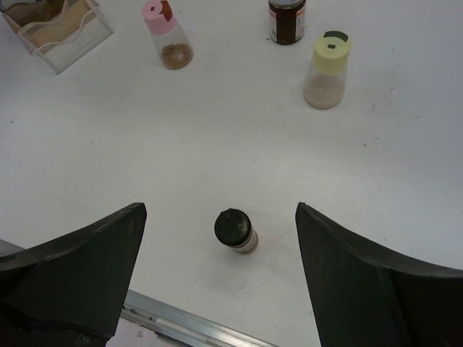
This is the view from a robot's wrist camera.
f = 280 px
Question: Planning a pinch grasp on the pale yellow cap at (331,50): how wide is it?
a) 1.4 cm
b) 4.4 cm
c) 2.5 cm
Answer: b)

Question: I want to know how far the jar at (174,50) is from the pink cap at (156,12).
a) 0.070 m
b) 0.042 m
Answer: a)

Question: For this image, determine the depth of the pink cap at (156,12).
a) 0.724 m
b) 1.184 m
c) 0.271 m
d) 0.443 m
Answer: d)

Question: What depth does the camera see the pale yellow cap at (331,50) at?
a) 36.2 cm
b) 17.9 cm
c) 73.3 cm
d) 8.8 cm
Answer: a)

